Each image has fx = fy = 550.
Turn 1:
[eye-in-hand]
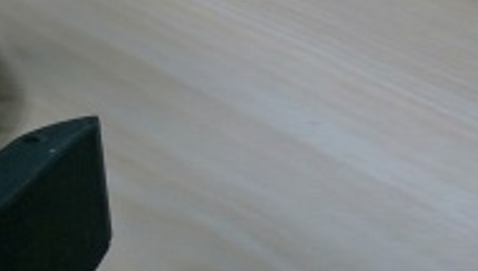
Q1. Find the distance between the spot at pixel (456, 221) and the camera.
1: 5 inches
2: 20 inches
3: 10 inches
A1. 1: 5 inches

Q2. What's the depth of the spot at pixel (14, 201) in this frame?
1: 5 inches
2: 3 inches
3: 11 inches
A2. 2: 3 inches

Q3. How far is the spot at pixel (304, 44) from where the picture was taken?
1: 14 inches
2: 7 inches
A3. 2: 7 inches

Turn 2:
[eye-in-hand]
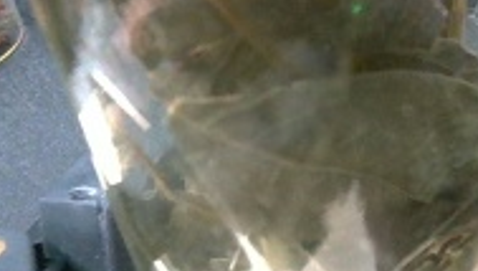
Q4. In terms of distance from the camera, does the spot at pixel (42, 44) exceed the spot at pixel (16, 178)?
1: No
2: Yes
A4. 2: Yes

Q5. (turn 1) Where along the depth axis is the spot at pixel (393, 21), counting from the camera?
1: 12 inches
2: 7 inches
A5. 2: 7 inches

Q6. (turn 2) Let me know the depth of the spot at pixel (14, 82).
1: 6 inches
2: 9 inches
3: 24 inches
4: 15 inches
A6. 2: 9 inches

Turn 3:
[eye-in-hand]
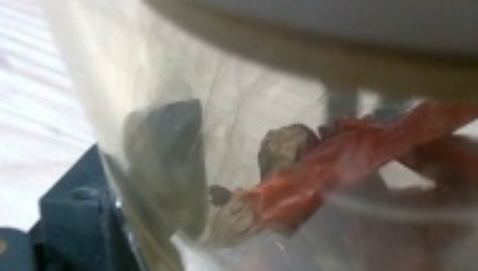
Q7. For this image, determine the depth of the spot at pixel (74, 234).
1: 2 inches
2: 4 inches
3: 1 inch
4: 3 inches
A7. 4: 3 inches

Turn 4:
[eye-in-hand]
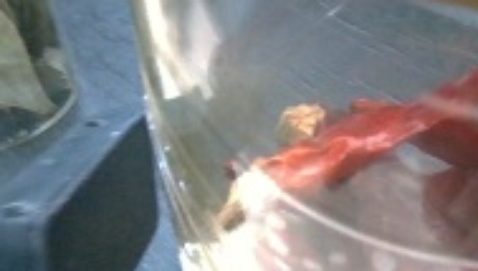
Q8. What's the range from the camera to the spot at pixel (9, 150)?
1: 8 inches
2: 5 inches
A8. 1: 8 inches

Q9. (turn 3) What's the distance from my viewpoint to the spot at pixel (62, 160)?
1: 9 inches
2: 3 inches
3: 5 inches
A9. 1: 9 inches

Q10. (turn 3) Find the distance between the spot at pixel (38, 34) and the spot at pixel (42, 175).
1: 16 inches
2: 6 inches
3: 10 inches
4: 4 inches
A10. 4: 4 inches

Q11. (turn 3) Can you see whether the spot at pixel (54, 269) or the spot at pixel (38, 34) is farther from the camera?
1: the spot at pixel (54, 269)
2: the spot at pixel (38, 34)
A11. 2: the spot at pixel (38, 34)

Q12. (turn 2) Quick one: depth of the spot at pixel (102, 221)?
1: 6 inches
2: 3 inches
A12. 2: 3 inches

